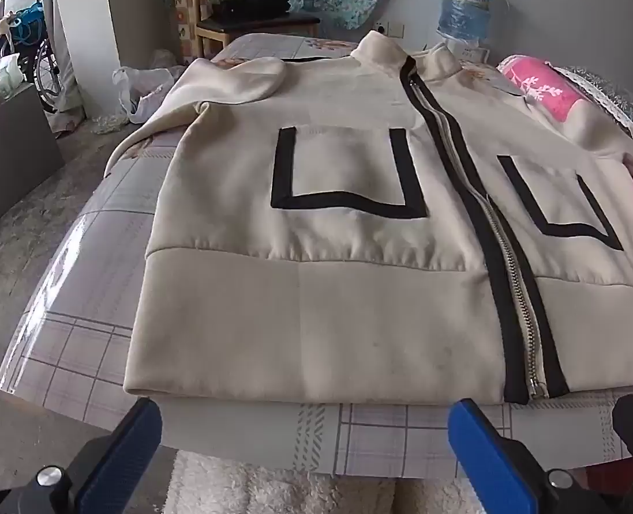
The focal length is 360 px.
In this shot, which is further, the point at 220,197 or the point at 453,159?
the point at 453,159

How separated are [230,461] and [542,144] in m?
0.478

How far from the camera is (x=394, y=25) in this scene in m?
1.622

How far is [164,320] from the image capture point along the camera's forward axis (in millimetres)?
175

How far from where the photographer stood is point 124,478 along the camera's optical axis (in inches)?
2.69

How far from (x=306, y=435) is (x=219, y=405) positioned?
46 millimetres

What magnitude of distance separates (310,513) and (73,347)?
164mm

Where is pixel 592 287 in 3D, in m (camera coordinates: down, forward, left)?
(0.015, 0.219, -0.220)

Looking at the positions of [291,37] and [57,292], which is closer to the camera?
[57,292]

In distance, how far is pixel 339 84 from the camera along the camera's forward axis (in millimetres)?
434

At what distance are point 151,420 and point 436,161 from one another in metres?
0.299

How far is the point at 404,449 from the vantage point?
15.5 centimetres

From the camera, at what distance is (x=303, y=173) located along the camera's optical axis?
280 millimetres

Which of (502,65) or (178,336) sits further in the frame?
(502,65)

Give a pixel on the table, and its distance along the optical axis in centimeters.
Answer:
(392,437), 15.8 centimeters

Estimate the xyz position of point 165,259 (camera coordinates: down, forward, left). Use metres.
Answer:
(0.000, 0.201, 0.090)

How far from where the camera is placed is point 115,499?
6.1 cm

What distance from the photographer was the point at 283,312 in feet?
0.623
